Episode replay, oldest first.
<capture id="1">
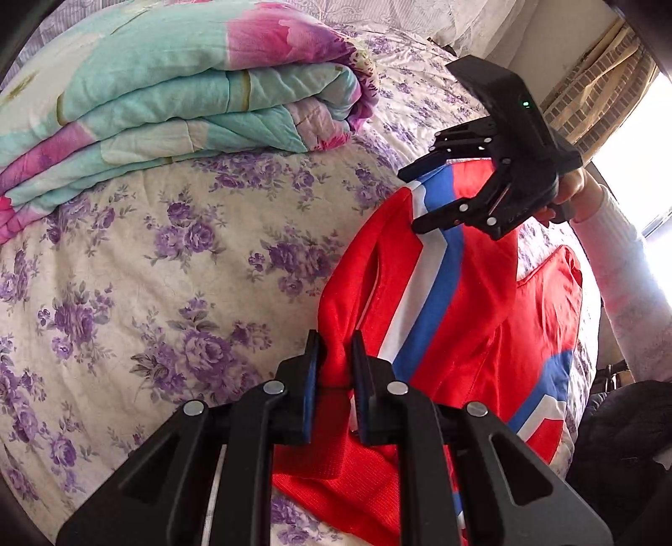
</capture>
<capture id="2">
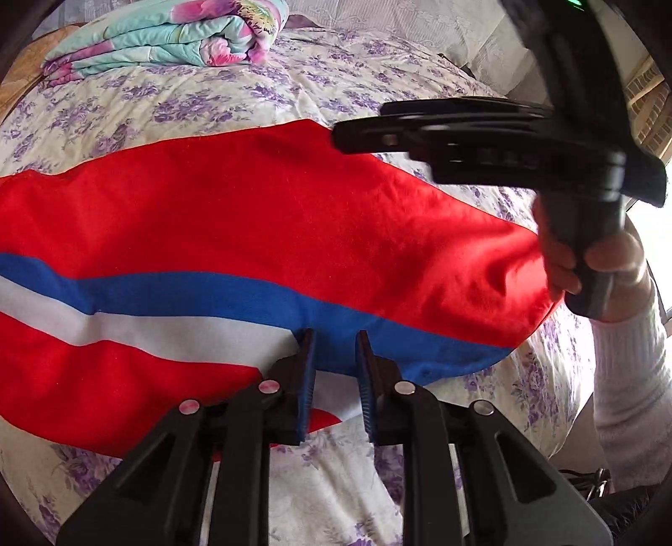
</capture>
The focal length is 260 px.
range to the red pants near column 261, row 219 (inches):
5.3
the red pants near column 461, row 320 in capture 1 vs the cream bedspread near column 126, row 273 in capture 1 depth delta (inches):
2.3
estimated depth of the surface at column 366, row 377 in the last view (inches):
3.5
